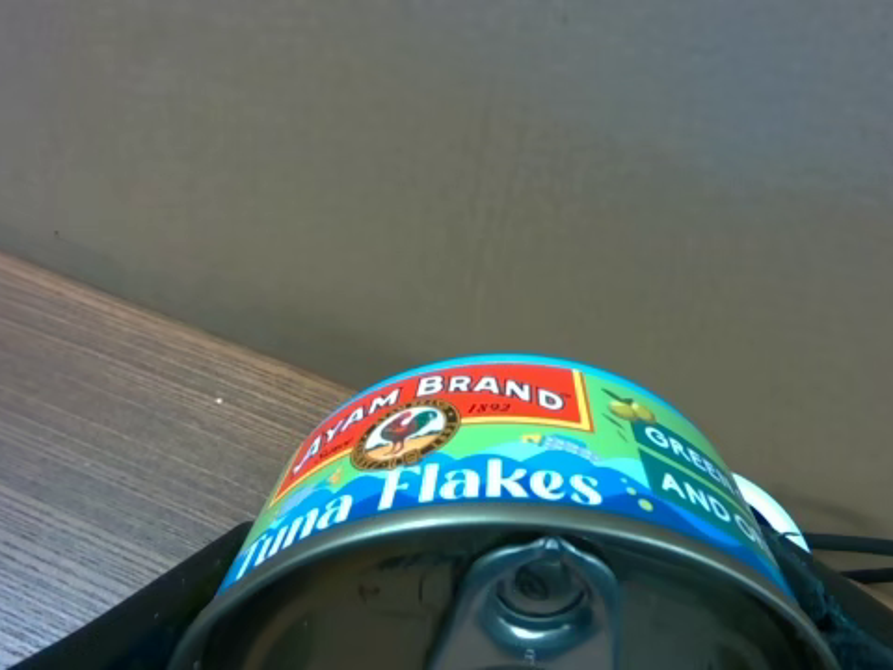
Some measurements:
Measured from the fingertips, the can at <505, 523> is 0.04 metres away.
